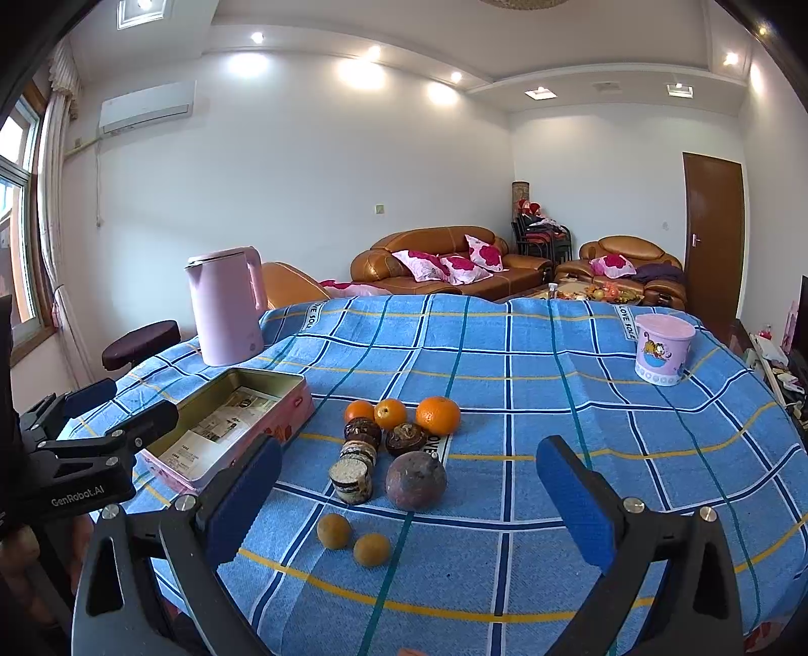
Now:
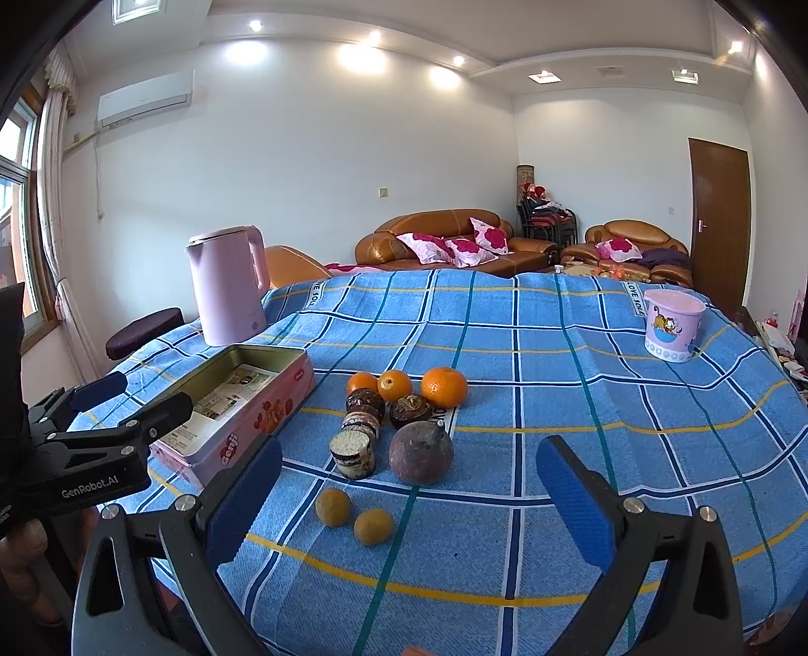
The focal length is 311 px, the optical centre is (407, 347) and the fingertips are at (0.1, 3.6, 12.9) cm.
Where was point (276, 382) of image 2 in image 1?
[276, 409]
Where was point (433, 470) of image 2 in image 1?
[427, 497]
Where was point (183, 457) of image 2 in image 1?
[187, 481]
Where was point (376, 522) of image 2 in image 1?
[374, 546]
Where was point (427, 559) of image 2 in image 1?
[422, 580]
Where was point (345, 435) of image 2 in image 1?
[344, 463]
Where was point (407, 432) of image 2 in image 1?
[403, 462]
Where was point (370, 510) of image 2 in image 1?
[368, 535]
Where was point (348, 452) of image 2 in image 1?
[347, 480]
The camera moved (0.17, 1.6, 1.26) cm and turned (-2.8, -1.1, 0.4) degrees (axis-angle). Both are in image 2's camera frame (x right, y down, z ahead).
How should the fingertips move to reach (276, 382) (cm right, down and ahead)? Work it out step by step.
In image 1: (276, 409)
Lens distortion: too large to triangulate
Depth by eye ≈ 30.0 cm
Right of the camera ≈ -13.6 cm
Down from the camera ≈ 3.6 cm
From the fingertips = (right, down, depth) - fingertips = (-13.6, 3.6, 30.0) - (0.1, 3.6, 12.9) = (-13.7, 0.0, 17.1) cm
Is that point where the fingertips would close? no
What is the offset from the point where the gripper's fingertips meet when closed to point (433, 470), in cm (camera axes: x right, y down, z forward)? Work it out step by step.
In image 1: (427, 497)
Lens distortion: too large to triangulate
Depth by eye ≈ 20.5 cm
Right of the camera ≈ 1.8 cm
Down from the camera ≈ 8.6 cm
From the fingertips = (right, down, depth) - fingertips = (1.8, 8.6, 20.5) - (0.1, 3.6, 12.9) = (1.7, 5.0, 7.6) cm
Is that point where the fingertips would close? no
